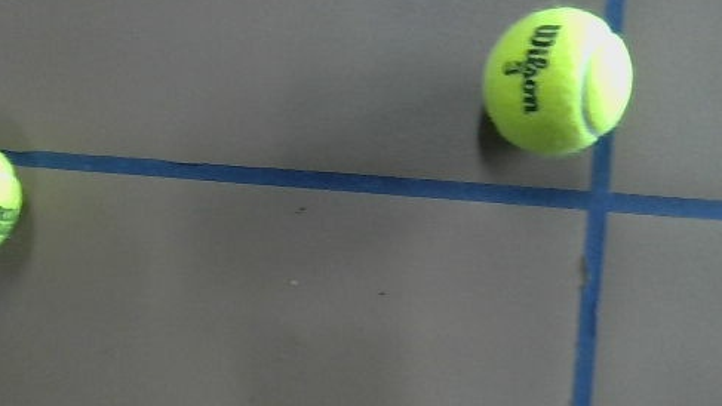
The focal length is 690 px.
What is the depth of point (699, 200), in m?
0.354
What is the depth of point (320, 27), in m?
0.384
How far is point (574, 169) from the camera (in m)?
0.363
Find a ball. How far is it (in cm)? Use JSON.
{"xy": [559, 71], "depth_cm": 30.0}
